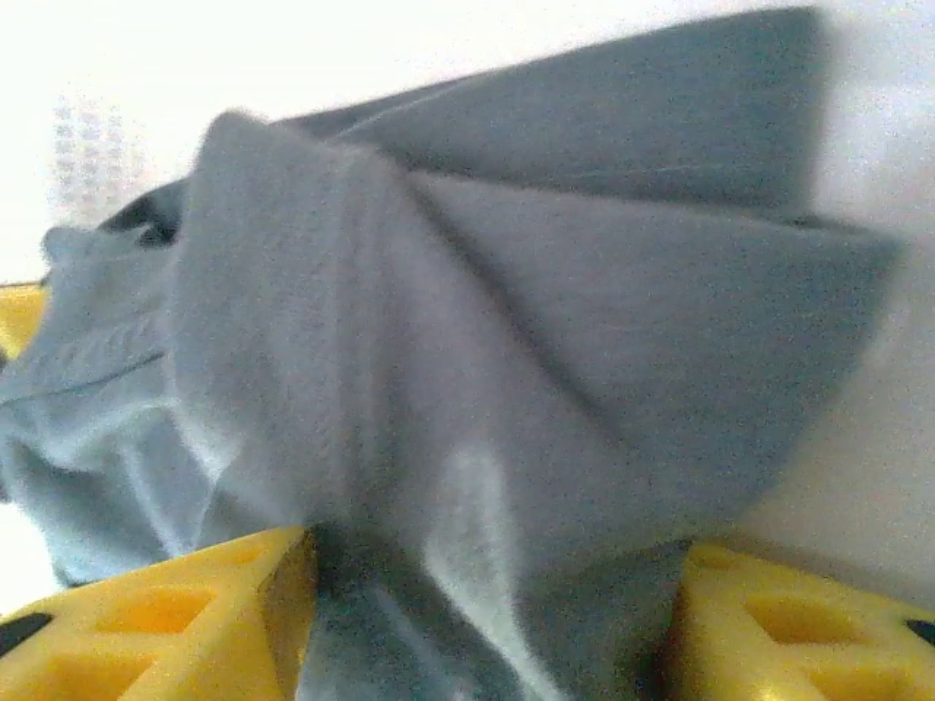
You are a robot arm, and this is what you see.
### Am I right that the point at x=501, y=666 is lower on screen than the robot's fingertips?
yes

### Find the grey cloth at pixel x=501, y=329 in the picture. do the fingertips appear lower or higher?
lower

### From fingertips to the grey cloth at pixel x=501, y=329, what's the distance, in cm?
4.1 cm

